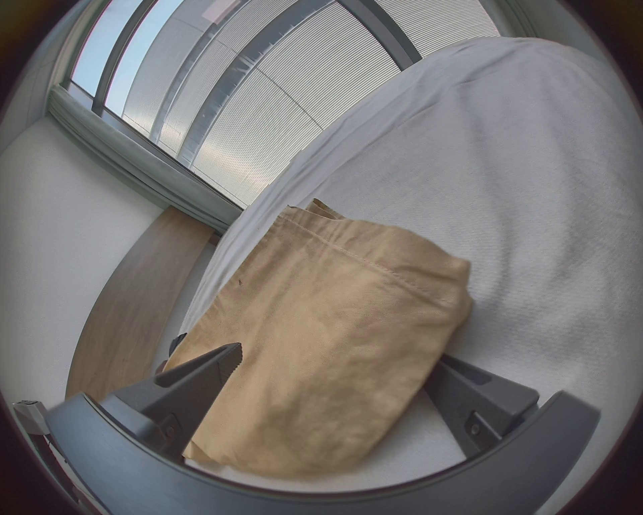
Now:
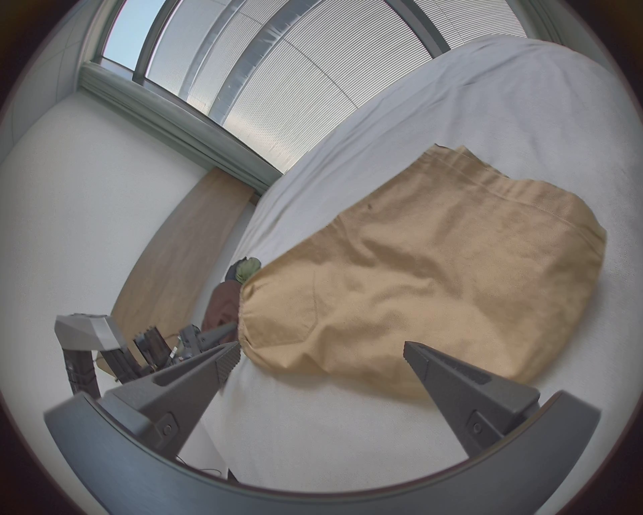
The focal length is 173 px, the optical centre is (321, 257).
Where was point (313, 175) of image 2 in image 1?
[258, 226]
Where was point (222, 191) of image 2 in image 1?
[176, 234]
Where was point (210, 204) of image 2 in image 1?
[162, 250]
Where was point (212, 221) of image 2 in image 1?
[164, 271]
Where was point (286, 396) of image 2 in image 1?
out of view
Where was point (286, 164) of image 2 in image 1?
[246, 200]
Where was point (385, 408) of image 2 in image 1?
out of view
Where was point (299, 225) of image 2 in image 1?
hidden
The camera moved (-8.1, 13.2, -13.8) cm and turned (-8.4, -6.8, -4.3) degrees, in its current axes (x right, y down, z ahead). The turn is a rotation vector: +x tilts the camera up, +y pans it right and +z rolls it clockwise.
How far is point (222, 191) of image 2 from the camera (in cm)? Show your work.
In image 1: (176, 234)
Lens distortion: too large to triangulate
Estimated depth ~ 113.5 cm
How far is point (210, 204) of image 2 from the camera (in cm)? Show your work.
In image 1: (162, 250)
Lens distortion: too large to triangulate
Estimated depth ~ 104.1 cm
